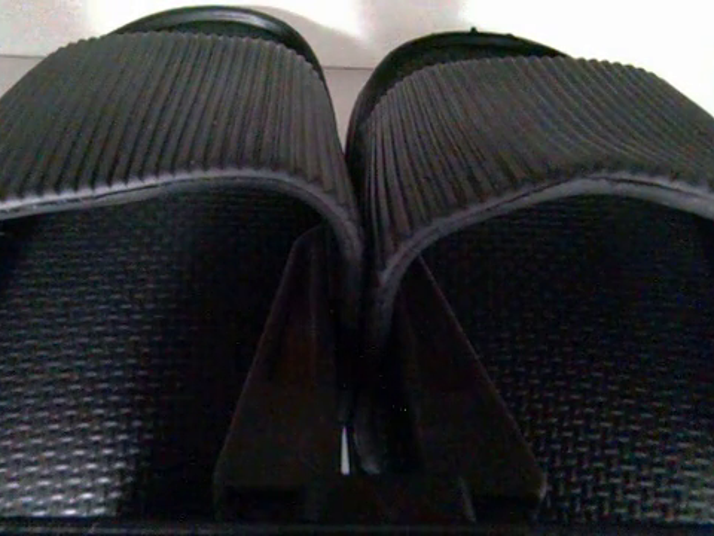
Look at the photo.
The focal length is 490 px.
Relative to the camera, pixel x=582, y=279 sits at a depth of 15.3 cm.
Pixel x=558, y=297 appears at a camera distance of 15.1 cm.
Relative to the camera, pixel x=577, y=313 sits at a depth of 14.9 cm.
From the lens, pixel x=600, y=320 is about 14.7 cm away.
